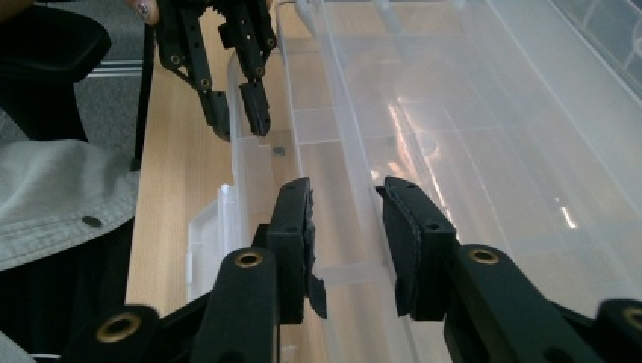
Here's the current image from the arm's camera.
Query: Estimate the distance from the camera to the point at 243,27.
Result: 22.9 centimeters
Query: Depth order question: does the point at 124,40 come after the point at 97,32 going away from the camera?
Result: Yes
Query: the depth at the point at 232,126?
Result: 21.1 centimeters
